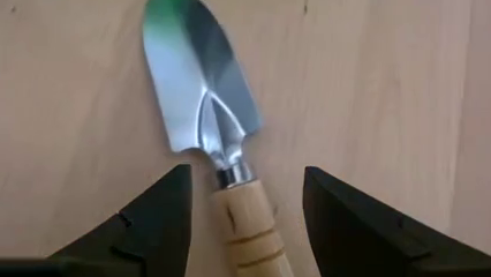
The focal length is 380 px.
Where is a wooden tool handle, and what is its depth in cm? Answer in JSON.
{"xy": [255, 242], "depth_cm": 12.3}
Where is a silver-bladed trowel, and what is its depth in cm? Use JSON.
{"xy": [206, 102], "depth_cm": 13.3}
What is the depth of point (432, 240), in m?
0.065
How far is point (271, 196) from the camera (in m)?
0.134
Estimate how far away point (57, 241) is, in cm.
11.9
